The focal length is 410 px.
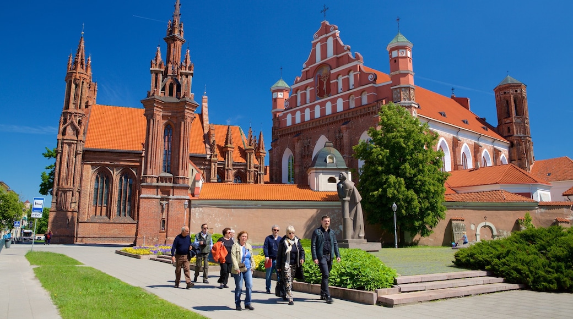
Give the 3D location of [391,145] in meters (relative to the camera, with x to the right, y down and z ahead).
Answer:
(7.66, -1.02, 30.20)

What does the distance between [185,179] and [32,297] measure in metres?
20.3

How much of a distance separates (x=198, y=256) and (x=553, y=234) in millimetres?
11035

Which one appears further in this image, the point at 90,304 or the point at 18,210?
the point at 18,210

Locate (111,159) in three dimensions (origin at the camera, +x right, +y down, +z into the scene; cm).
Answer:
(-1707, -3, 4041)

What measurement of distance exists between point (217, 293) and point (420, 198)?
21.3m

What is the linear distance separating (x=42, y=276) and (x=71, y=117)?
103 ft

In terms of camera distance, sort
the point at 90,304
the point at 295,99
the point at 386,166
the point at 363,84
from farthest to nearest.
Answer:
the point at 295,99, the point at 363,84, the point at 386,166, the point at 90,304

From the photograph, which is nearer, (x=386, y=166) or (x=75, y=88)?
(x=386, y=166)

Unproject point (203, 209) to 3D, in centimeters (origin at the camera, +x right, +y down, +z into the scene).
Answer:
(-578, 345, 2867)

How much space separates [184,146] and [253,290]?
20322mm

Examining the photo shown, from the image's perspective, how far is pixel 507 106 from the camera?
5847cm

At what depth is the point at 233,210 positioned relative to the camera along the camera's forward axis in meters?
28.8

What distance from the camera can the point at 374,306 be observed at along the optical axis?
879cm

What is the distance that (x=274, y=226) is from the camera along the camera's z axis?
370 inches

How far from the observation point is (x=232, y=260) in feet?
28.1

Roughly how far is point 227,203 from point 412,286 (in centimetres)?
2013

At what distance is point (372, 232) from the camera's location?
30.8 m

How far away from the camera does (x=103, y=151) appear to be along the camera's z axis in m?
40.2

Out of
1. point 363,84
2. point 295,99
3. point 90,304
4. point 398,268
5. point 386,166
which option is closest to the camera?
point 90,304

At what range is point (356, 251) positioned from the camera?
1277 cm

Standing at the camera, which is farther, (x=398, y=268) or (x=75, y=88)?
(x=75, y=88)

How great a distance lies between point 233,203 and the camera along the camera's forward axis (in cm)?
2880
